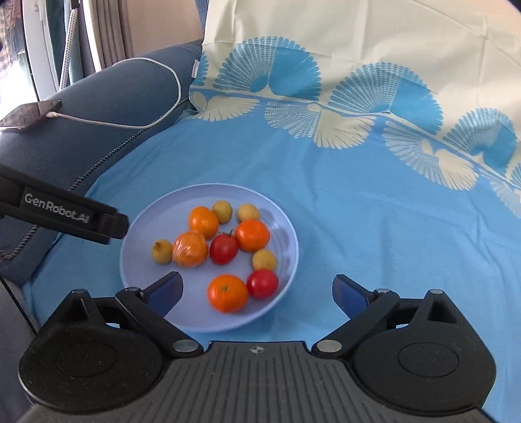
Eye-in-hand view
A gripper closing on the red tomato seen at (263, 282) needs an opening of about 1.2 inches.
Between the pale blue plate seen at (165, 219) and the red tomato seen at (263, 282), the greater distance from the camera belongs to the pale blue plate.
